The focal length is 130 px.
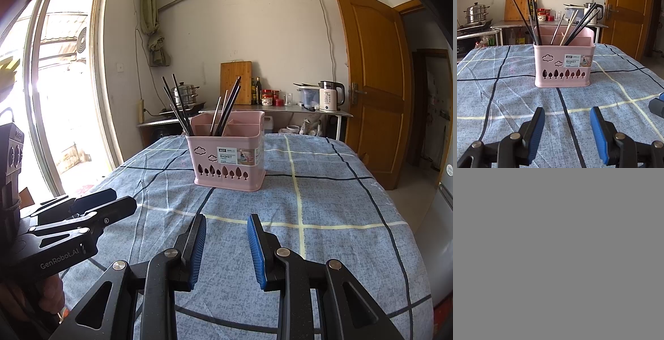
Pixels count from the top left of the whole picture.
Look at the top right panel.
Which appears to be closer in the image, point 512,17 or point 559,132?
point 559,132

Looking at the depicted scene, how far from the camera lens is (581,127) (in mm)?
238

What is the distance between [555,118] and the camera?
255mm

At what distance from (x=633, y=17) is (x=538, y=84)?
67.21 inches

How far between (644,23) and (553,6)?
4.228 ft

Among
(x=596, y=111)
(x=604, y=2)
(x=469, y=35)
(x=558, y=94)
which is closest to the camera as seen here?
(x=596, y=111)

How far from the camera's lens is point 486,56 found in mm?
504

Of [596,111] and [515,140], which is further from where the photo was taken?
[596,111]

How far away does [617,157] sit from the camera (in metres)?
0.064

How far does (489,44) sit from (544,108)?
47.53 inches

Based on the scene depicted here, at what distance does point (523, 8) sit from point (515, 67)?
4.256 feet

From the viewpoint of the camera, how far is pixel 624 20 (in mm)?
1415

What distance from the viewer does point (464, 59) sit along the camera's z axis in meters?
0.469

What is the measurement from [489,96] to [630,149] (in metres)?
0.310

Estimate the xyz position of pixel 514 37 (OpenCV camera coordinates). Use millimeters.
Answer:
(-550, -542, 1463)

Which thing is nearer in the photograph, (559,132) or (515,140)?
(515,140)

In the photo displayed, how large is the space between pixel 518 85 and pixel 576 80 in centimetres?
15.3

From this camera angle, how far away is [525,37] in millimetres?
1513

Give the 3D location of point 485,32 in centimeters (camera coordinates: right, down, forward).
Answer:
(-70.4, -46.0, 103.3)

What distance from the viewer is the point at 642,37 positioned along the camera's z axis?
1.609m

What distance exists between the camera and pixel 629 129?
227 millimetres

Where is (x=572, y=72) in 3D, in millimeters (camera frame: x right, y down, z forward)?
(31, -30, 334)

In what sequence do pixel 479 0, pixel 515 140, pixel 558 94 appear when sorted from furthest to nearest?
1. pixel 479 0
2. pixel 558 94
3. pixel 515 140
